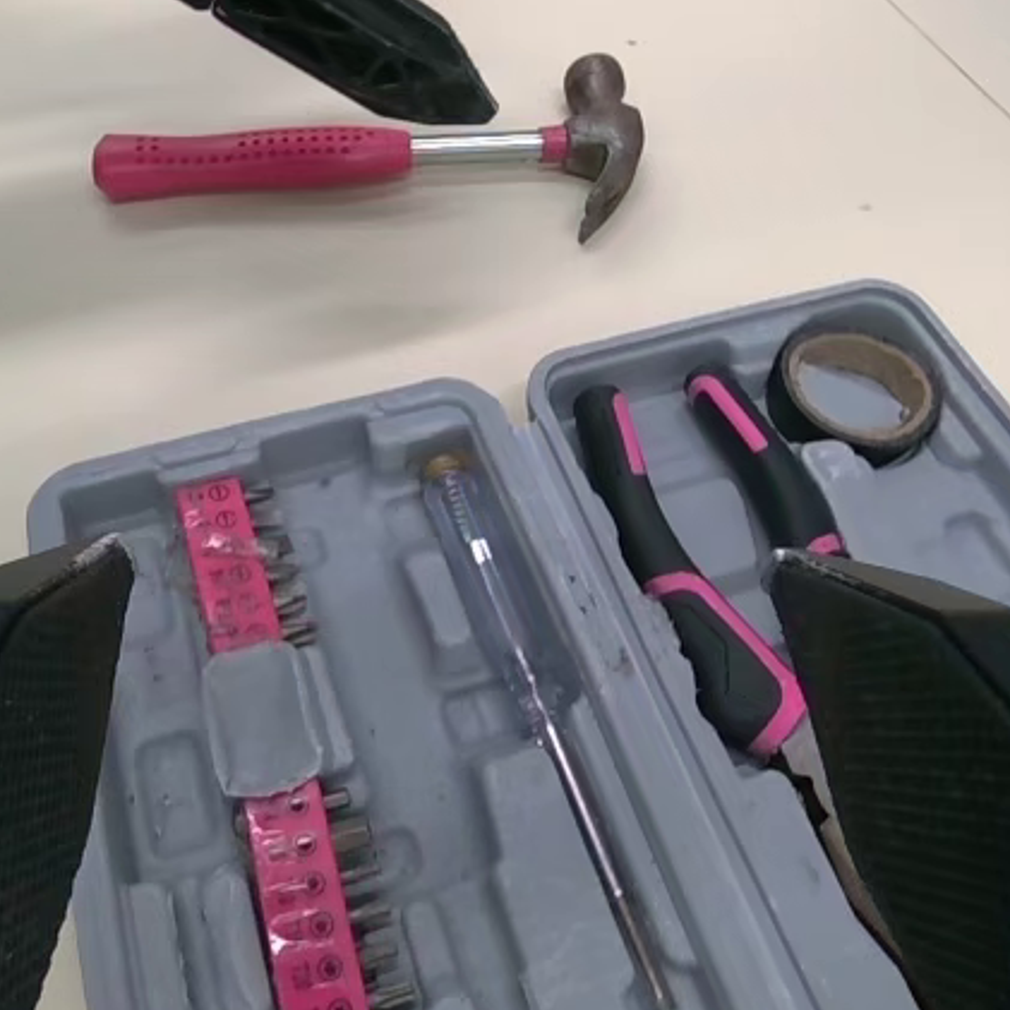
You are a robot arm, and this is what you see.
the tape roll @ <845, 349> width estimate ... 0.044 m.
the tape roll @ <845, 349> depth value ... 0.261 m.
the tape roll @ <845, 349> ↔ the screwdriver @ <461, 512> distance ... 0.122 m.
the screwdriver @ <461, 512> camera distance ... 0.233 m.
